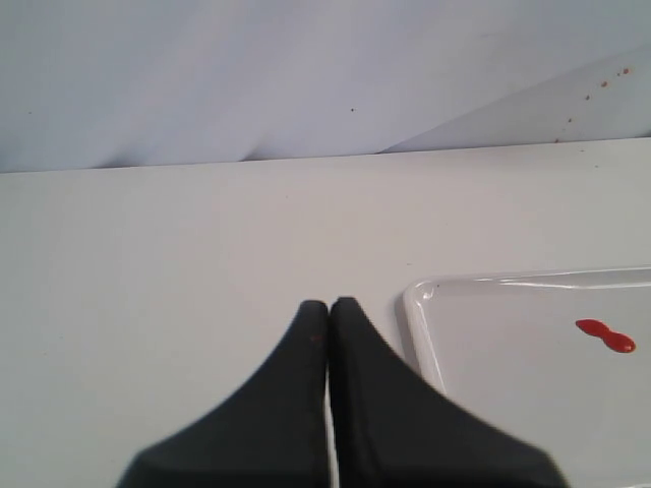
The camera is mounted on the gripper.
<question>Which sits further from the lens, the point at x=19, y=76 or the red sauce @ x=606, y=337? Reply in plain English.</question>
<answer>Looks like the point at x=19, y=76.</answer>
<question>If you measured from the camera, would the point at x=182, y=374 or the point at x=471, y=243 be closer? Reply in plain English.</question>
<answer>Looks like the point at x=182, y=374.</answer>
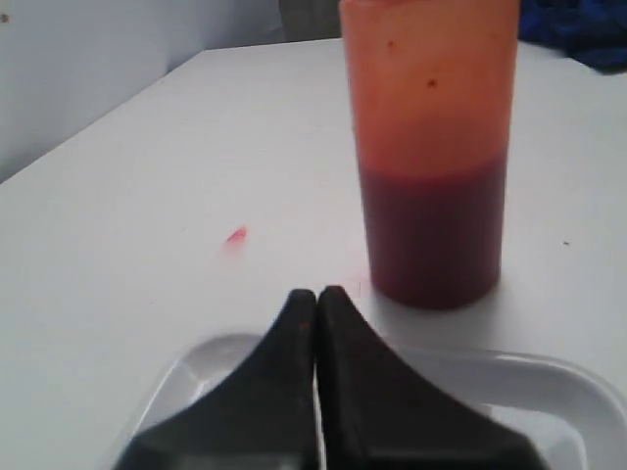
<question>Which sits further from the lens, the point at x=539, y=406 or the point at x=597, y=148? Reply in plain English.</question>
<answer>Looks like the point at x=597, y=148.</answer>
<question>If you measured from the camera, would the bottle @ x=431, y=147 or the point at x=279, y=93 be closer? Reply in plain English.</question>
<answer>Looks like the bottle @ x=431, y=147.</answer>
